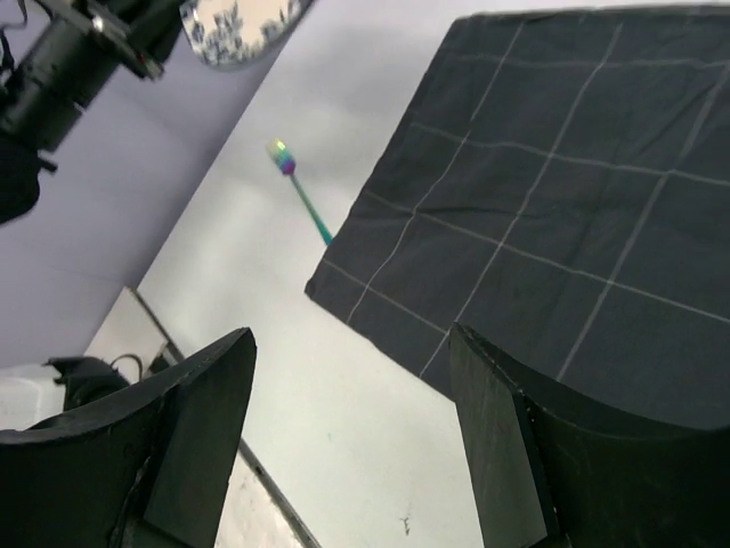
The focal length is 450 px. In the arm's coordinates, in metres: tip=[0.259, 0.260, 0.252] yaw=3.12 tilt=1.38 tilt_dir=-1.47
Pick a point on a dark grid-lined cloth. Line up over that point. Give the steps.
Dark grid-lined cloth: at (541, 206)
Where the gripper would land: (544, 423)
Offset right in the image ≈ 0.031 m
Offset up in the image ≈ 0.168 m
Image right, in the arm's axes = (cos(yaw), sin(yaw)) = (cos(3.12), sin(3.12)) = (-1.000, 0.022)
Image up, in the arm's axes = (-sin(yaw), cos(yaw)) = (-0.022, -1.000)
Move = offset right × image right + offset up × image up = 0.031 × (-1.000, 0.022) + 0.168 × (-0.022, -1.000) = (-0.035, -0.167) m
Target = tip + move = (0.259, 0.260) + (-0.035, -0.167) = (0.224, 0.093) m
Distance to move = √((-0.035)² + (-0.167)²) = 0.171 m
Lined up already (within 0.02 m)? 0.171 ≥ 0.02, so no
